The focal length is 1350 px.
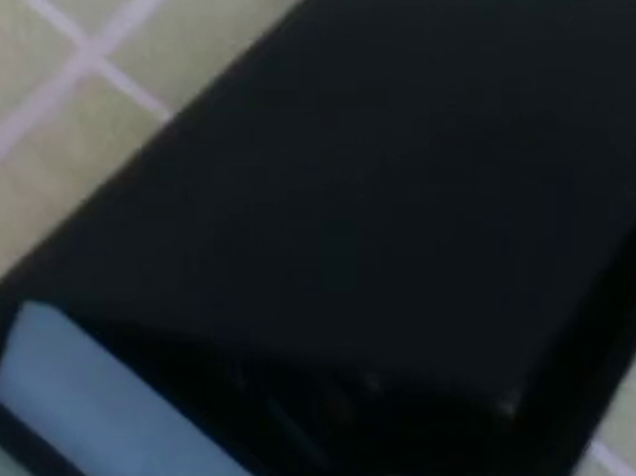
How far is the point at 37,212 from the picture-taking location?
193 mm

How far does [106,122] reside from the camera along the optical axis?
0.668 feet

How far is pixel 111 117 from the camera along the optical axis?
20.4 centimetres

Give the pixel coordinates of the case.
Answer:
[450, 160]

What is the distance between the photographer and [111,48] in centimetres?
20.9

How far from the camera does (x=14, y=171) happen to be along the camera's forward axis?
0.638ft

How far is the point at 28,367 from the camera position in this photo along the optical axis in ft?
0.531

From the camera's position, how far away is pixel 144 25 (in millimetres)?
213
